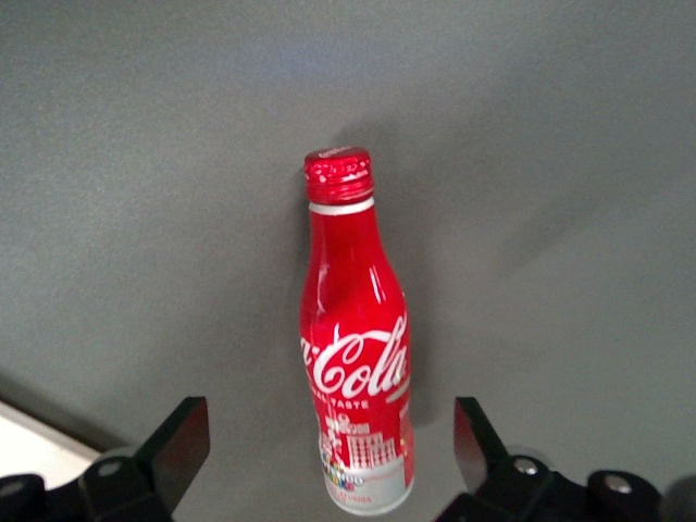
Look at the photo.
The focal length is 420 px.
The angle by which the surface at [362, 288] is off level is 22°.
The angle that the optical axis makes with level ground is 67°.
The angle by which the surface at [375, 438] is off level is 9°.
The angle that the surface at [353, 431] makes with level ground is 12°.
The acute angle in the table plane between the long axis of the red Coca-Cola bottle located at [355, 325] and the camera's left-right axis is 84°.
